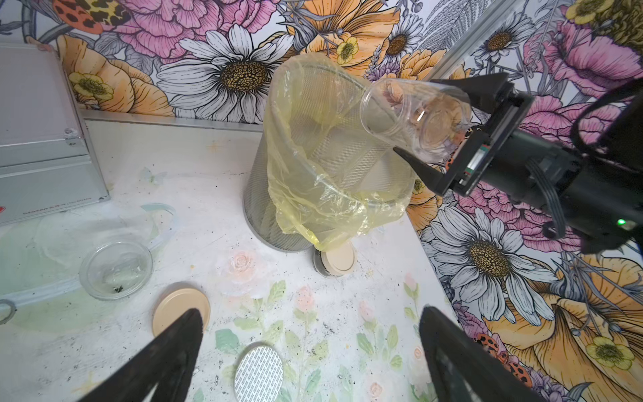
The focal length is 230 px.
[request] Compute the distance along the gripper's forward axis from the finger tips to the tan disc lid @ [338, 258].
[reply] Around 29.8 cm forward.
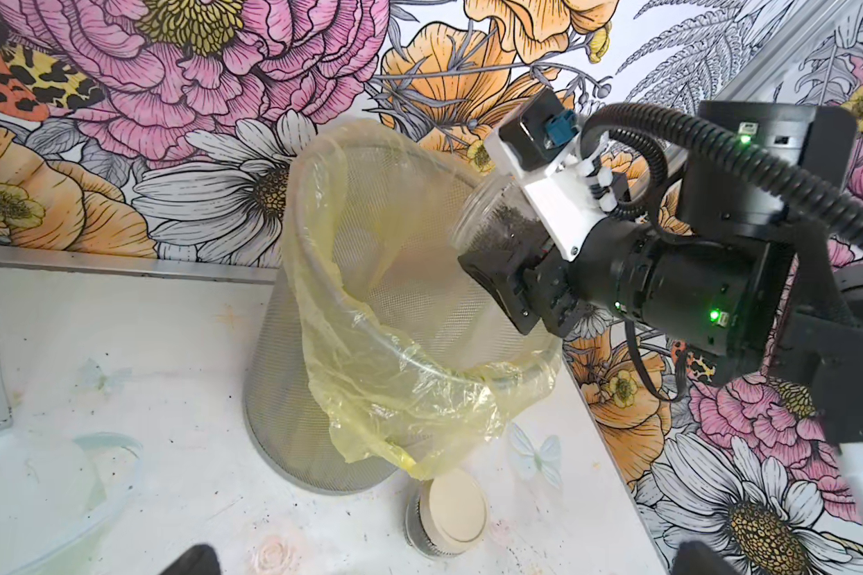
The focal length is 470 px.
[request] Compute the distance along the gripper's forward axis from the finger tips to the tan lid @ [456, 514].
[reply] Around 28.5 cm forward.
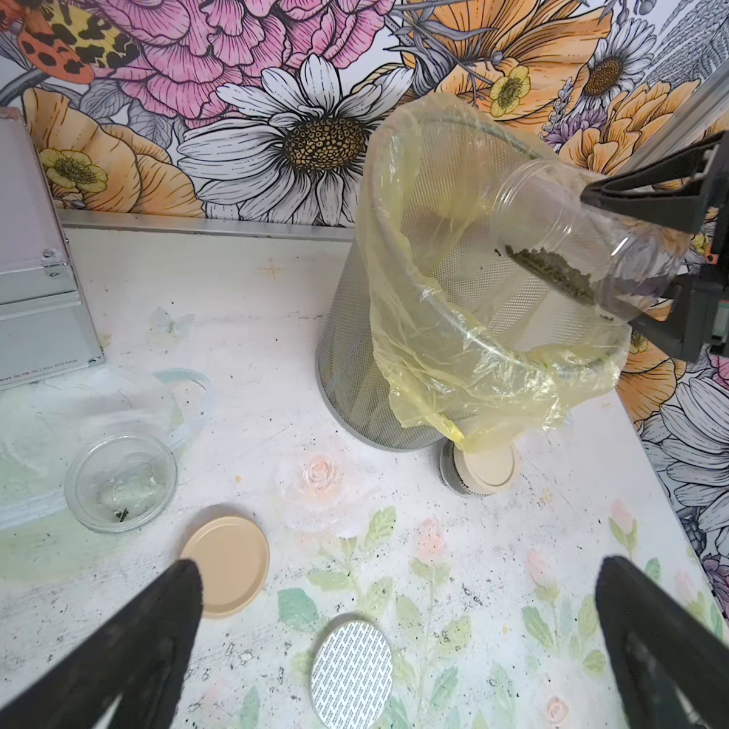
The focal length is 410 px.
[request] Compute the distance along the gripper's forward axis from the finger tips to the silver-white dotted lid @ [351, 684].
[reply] Around 14.9 cm forward.
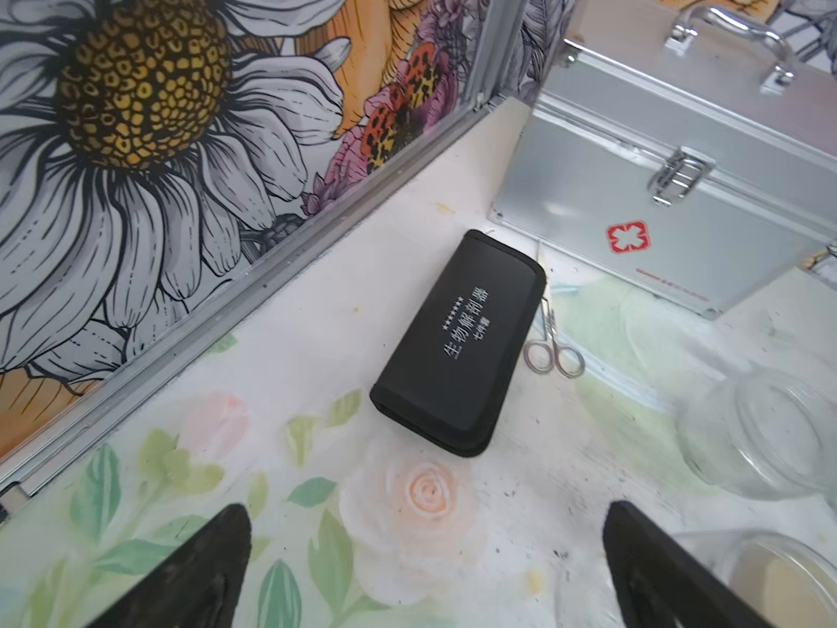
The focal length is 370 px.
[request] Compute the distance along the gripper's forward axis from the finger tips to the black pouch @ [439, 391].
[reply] Around 14.1 cm forward.
